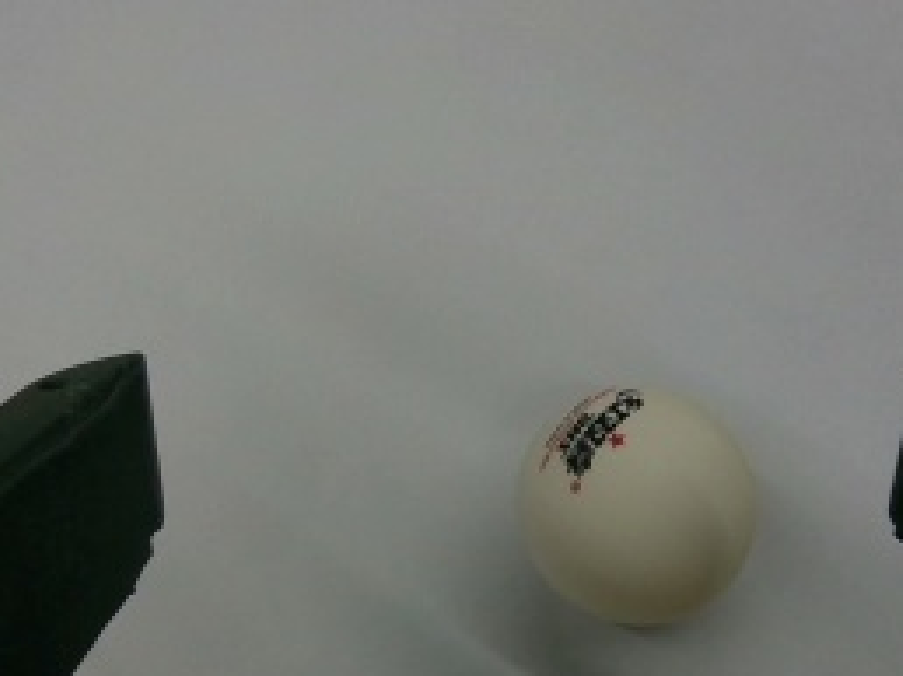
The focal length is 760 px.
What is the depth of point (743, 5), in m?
0.233
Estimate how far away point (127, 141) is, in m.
0.194
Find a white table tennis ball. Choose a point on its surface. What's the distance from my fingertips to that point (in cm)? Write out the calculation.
Where the fingertips would meet: at (520, 379), depth: about 11.2 cm
White table tennis ball: at (635, 481), depth: about 11.4 cm
Ahead = object depth - fingertip depth = 11.4 - 11.2 = 0.2 cm
Right of the fingertips: about 1.7 cm
Down from the fingertips: about 1.5 cm
Distance = sqrt(ahead^2 + right^2 + down^2) = sqrt(0.2^2 + 1.7^2 + 1.5^2) = 2.3 cm
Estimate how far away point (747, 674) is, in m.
0.137
